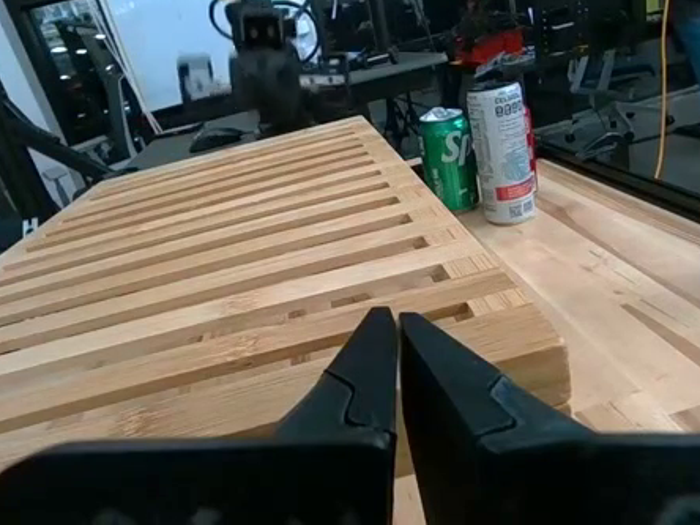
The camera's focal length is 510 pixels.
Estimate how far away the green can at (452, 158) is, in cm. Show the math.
Real span ≈ 6.3 cm
Edge pixels: (423, 163), (474, 155)
Apparent span = √((474 − 423)² + (163 − 155)²) = 52 px
Depth = focal length × real span / apparent span = 510 × 6.3 / 52 = 61.8 cm
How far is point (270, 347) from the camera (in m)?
0.14
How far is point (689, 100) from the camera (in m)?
3.47
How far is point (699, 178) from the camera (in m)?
2.56
